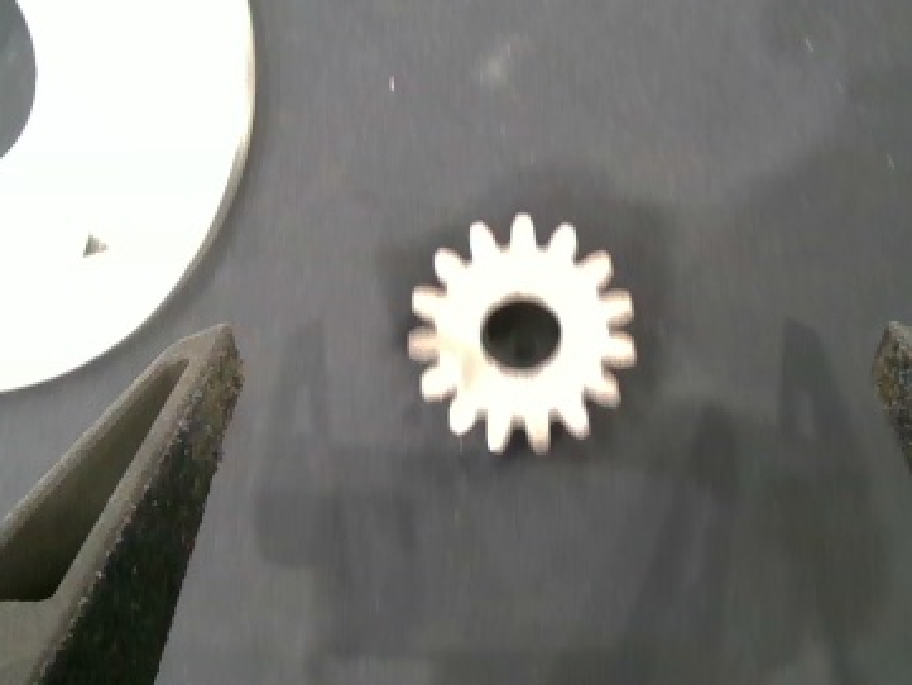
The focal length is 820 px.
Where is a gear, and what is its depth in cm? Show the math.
Pixel: (524, 286)
Endpoints: (522, 216), (522, 425)
Size in pixels = 425 - 216 = 209 px
Physical size ≈ 4.0 cm
Distance = focal length × physical size / size in pixels = 820 × 4.0 / 209 = 15.7 cm
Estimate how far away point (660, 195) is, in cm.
17.3
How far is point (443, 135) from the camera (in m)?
0.17
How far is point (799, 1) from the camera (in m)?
0.17
